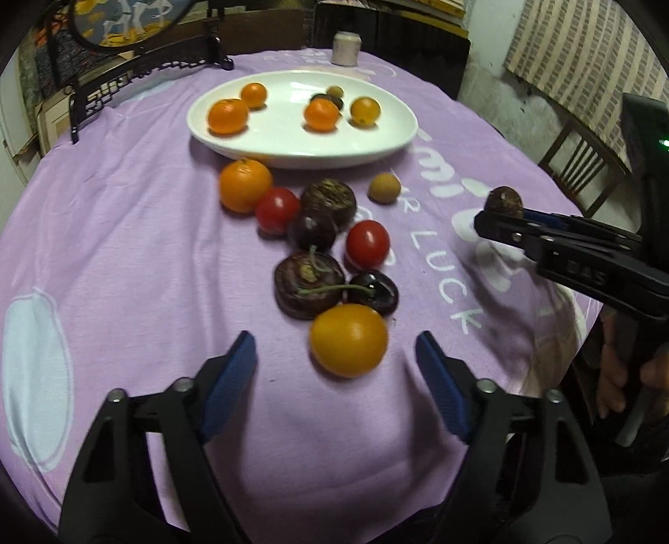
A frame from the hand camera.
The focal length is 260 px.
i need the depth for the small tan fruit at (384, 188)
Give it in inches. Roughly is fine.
8 in

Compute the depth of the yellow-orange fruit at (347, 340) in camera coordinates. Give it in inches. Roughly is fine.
4 in

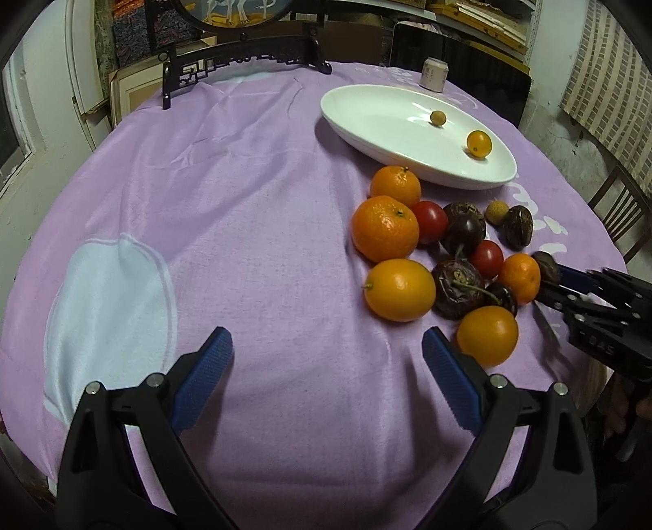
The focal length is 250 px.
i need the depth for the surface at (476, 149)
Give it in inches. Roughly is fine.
10 in

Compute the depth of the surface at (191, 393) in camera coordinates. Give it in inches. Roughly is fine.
3 in

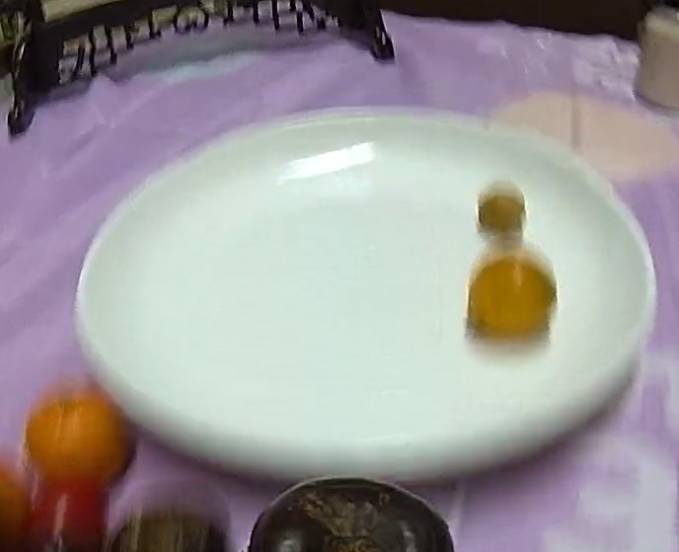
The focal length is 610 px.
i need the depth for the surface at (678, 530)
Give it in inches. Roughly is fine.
7 in

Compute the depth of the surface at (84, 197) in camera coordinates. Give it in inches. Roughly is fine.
15 in

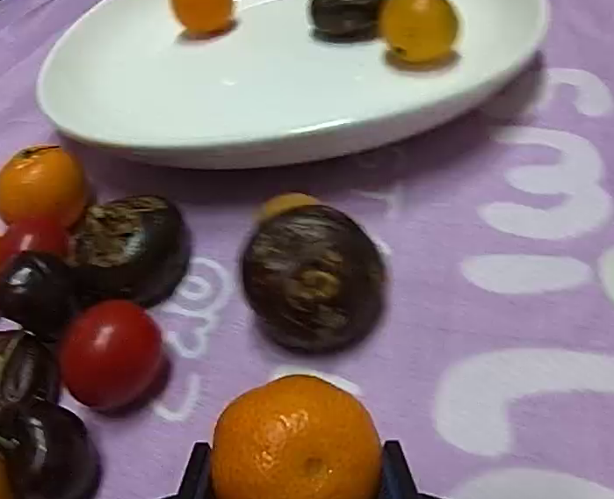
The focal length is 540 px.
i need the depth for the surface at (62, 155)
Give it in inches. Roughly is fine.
8 in

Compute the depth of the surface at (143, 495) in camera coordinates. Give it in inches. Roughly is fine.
5 in

